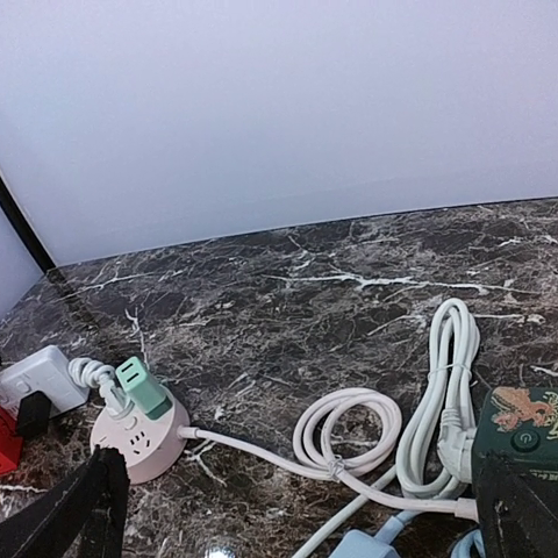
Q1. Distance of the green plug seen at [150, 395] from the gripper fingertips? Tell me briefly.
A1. Something like 26.7 cm.

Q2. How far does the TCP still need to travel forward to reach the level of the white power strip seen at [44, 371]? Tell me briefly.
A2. Roughly 22.2 cm.

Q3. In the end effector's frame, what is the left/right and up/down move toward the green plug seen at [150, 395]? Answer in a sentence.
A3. It's 14.0 cm left and 13.9 cm down in the gripper's frame.

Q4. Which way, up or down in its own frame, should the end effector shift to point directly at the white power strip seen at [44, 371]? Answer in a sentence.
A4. Move down.

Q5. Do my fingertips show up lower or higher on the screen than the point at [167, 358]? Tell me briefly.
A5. In the image, the fingertips appear lower than the point at [167, 358].

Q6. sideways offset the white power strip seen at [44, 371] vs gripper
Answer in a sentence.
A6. It comes to 29.4 cm left.

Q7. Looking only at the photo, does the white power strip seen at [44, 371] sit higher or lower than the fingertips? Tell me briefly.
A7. In the photo, the white power strip seen at [44, 371] appears higher than the fingertips.

